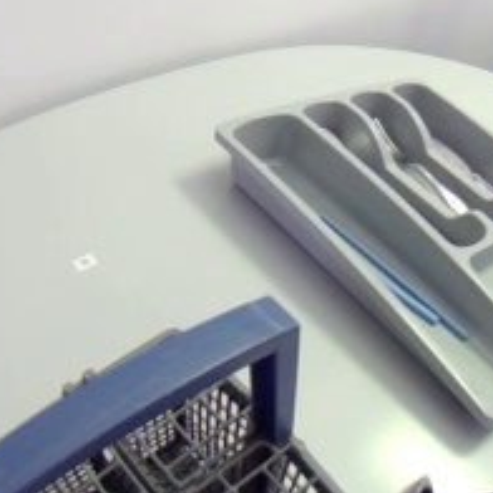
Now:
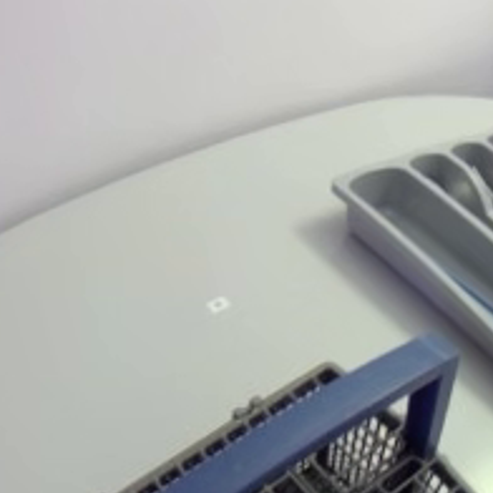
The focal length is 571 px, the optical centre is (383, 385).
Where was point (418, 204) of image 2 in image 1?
[310, 156]
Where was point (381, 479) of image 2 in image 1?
[226, 467]
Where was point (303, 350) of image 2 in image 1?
[166, 313]
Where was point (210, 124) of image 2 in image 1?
[99, 69]
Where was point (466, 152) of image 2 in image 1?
[368, 101]
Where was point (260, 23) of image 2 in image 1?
out of view
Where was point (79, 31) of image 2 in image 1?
out of view
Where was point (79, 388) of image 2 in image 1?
out of view
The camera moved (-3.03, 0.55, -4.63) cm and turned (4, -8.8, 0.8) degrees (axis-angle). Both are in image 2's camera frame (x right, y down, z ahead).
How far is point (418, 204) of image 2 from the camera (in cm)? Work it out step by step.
Match in image 1: (310, 156)
Lens distortion: too large to triangulate
Depth: about 58.4 cm
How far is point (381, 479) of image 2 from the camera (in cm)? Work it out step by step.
Match in image 1: (226, 467)
Lens distortion: too large to triangulate
Depth: about 28.7 cm
